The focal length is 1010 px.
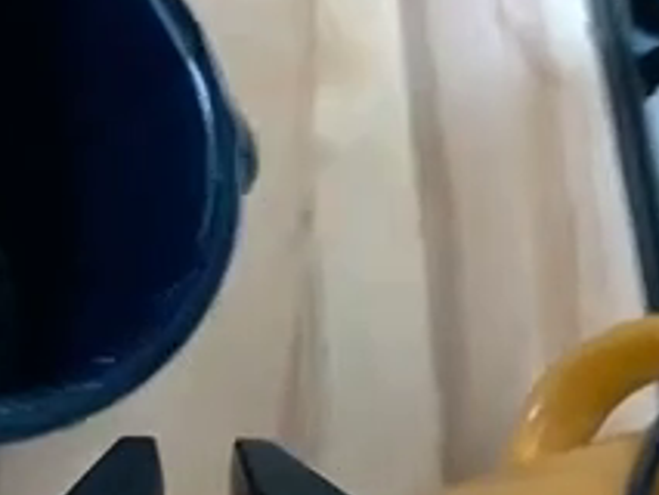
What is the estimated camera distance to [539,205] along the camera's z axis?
35.6 cm

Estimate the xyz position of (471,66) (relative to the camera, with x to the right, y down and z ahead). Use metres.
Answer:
(0.046, -0.062, 0.367)

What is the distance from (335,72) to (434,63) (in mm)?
45

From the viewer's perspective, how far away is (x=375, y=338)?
289mm

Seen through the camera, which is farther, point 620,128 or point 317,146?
point 620,128

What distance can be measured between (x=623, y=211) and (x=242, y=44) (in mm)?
156

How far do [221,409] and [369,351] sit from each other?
2.11 inches

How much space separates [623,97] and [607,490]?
0.842ft

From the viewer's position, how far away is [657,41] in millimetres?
654

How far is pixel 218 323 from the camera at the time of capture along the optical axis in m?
0.260

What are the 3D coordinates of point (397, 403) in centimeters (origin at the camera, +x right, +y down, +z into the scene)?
(1.7, 4.3, 28.4)

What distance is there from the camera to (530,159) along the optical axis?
1.196 feet

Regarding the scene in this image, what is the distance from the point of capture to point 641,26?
638 millimetres

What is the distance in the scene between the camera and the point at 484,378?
30.7 cm

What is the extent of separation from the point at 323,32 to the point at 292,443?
13.9 cm

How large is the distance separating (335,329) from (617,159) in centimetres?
15.9

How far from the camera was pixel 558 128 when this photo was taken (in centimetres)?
38.1

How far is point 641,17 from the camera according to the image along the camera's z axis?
633 mm

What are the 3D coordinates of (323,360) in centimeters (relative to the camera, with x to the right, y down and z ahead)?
(-0.3, 3.1, 27.4)
